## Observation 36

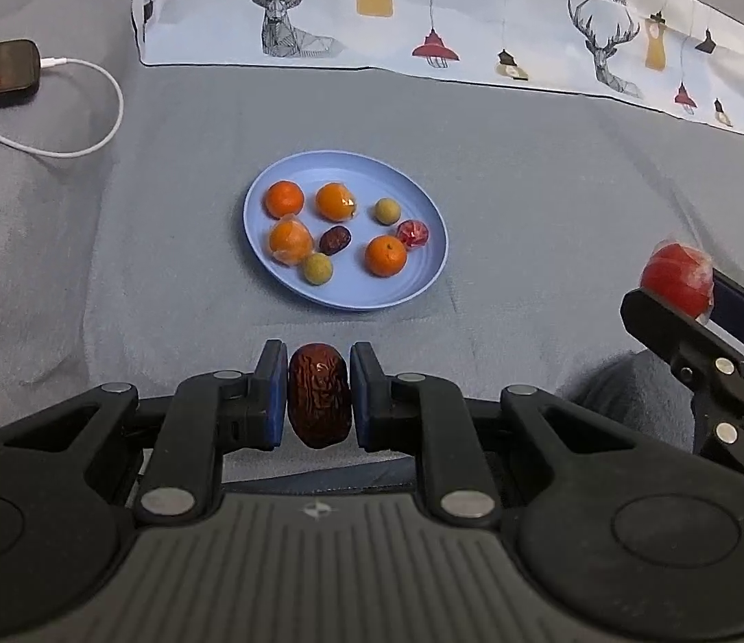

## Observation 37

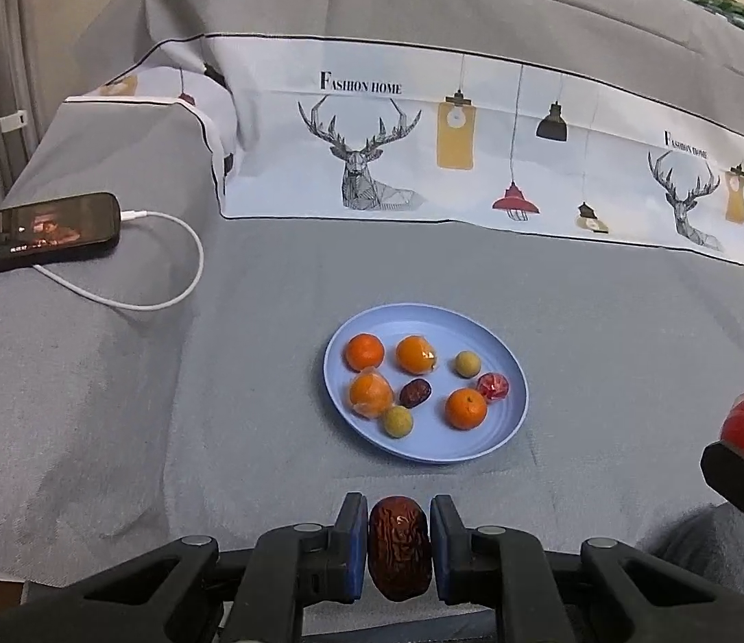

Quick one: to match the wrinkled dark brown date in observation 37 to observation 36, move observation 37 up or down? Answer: up
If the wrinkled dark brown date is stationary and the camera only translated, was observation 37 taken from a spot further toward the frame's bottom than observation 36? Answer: no
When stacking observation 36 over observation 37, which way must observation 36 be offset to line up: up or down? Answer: down
